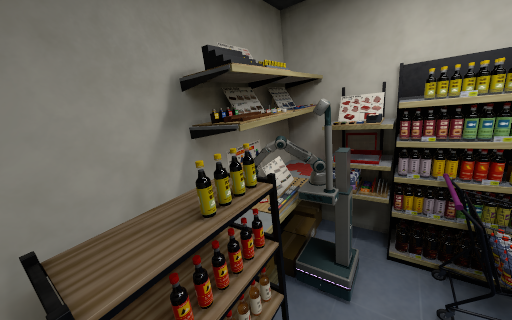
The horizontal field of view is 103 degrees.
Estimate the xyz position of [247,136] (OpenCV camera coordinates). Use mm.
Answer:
(-89, -247, 2165)

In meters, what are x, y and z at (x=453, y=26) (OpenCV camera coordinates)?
(1.694, -1.145, 1.768)

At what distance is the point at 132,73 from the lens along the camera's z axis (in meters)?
1.225

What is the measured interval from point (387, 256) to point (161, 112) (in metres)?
2.535

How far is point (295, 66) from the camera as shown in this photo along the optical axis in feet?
8.612

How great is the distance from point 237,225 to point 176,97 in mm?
1002

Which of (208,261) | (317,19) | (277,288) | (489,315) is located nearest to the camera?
(208,261)

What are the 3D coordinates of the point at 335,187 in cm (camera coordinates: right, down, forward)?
(66.1, 22.9, 171.3)

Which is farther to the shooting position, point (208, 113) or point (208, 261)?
point (208, 113)

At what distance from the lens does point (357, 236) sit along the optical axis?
2.573m

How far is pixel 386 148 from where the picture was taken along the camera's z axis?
2307 millimetres

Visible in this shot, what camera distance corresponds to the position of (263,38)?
2.293 meters

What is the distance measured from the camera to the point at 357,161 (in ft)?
6.981

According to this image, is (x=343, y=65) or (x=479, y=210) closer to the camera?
(x=479, y=210)

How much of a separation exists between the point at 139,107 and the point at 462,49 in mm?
2624

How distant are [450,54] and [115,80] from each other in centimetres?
264.2

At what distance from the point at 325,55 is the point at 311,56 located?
0.168 m

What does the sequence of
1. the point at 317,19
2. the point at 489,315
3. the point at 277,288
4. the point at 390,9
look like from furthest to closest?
the point at 317,19 > the point at 390,9 > the point at 489,315 > the point at 277,288

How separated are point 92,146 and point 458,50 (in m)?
2.854

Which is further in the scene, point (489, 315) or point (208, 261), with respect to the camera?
point (489, 315)

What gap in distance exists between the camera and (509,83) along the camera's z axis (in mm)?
1415

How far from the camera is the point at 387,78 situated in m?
2.126

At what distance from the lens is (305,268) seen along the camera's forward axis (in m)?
1.916
